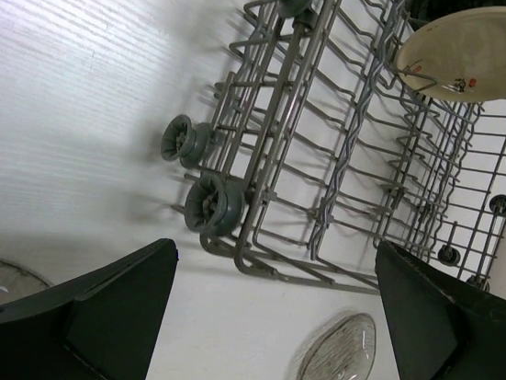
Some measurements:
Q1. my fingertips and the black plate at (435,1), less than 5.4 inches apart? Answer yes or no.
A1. no

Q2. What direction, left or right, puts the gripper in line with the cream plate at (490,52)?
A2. For the cream plate at (490,52), it's right.

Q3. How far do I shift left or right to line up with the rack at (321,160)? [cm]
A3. Approximately 3.8 centimetres to the right.

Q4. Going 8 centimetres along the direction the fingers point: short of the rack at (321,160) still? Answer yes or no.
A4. yes

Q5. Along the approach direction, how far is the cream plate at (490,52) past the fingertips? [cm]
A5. About 26.2 centimetres.

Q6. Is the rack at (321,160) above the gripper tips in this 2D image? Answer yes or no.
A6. Yes.

